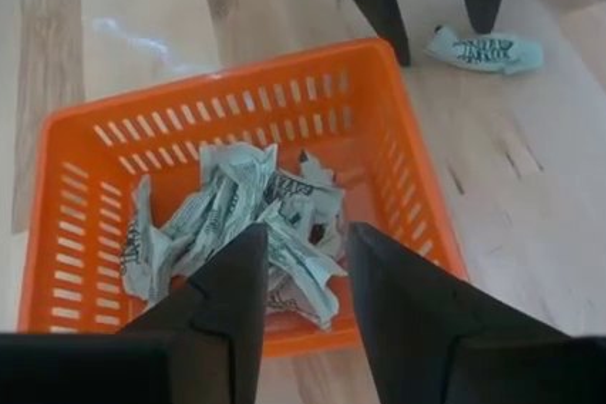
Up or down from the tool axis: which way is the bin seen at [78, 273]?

You'd move down.

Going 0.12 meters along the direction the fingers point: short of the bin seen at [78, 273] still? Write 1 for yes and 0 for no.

0

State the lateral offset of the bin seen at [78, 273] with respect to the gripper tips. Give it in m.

Best guess: 0.088 meters left.

